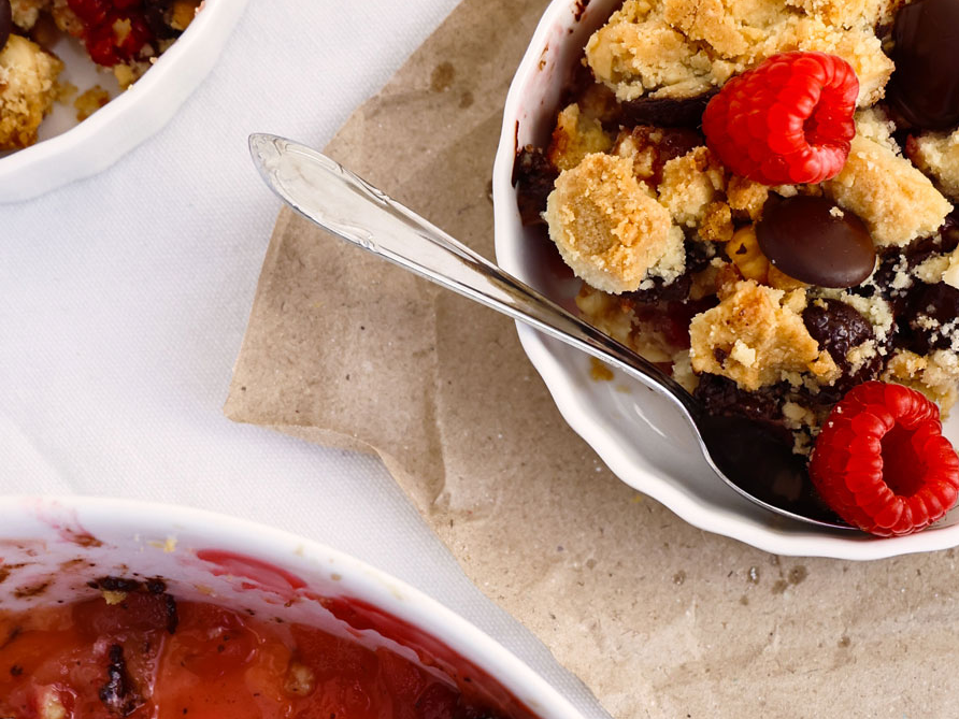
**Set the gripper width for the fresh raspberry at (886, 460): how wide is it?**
about 2.3 cm

